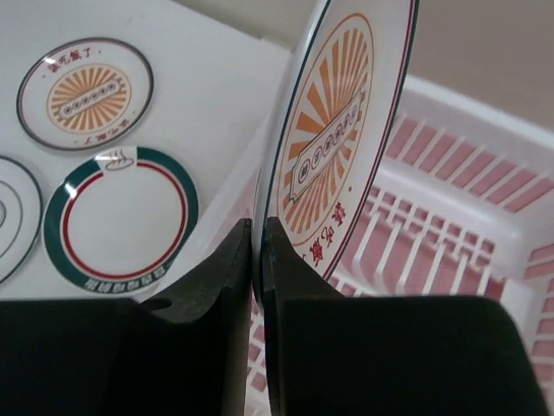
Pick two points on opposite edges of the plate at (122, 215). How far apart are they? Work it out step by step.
Real size ≈ 17.5 cm
Edge pixels: (77, 286), (159, 152)
Size in the image = √((159 − 77)² + (286 − 152)²) = 157 px
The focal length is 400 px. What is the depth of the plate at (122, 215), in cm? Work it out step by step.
Depth = focal length × real size ÷ size in the image = 400 × 17.5 ÷ 157 = 44.6 cm
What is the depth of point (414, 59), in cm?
48.4
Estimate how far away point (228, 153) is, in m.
0.51
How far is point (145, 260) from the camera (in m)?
0.44
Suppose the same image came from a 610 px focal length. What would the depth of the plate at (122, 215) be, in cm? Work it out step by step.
Depth = focal length × real size ÷ size in the image = 610 × 17.5 ÷ 157 = 68.0 cm
